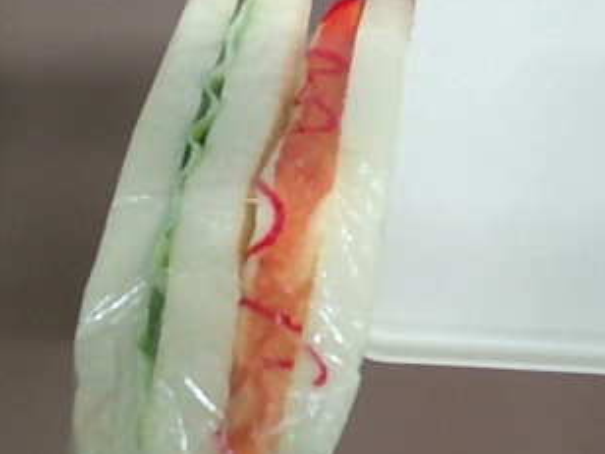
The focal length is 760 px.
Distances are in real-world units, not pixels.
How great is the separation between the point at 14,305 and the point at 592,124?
0.316 m

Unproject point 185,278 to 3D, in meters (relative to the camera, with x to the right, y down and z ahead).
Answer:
(-0.020, 0.008, 0.131)

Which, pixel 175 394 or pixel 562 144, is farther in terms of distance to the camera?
pixel 562 144

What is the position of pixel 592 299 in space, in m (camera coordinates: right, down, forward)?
(0.156, 0.039, 0.414)

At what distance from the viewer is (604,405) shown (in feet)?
1.433

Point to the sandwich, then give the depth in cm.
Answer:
(244, 291), 13.0 cm

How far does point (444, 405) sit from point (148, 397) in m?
0.337

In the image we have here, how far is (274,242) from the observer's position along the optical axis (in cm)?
13.3

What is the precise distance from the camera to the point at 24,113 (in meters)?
0.379

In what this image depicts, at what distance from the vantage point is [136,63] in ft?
1.222

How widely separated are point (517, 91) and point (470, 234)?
79 mm

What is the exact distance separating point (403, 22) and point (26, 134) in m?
0.275

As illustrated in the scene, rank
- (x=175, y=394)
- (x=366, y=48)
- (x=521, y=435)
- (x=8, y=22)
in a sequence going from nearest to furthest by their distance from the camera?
1. (x=175, y=394)
2. (x=366, y=48)
3. (x=8, y=22)
4. (x=521, y=435)

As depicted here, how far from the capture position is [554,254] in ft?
1.328

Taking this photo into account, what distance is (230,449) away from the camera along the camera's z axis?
120mm

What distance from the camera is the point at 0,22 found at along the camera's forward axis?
1.195 ft

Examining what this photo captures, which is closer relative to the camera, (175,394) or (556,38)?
(175,394)

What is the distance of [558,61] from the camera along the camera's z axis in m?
0.371
